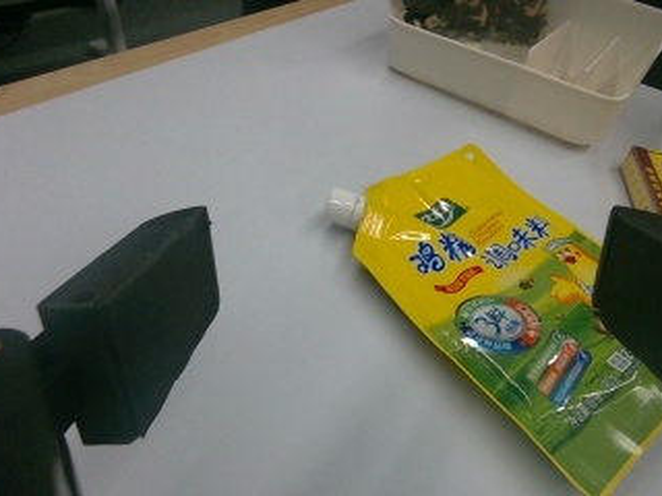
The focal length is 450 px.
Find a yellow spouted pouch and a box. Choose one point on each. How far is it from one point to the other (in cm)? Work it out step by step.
Yellow spouted pouch: at (480, 263), depth ≈ 26.3 cm
Box: at (557, 83), depth ≈ 36.2 cm
Difference in the image plane ≈ 16.6 cm
Depth difference = 36.2 - 26.3 = 9.9 cm
Distance = √(difference in the image plane² + depth difference²) = √(16.6² + 9.9²) = 19.3 cm
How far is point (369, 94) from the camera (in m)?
0.406
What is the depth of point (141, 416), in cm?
6.9
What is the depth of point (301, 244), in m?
0.263
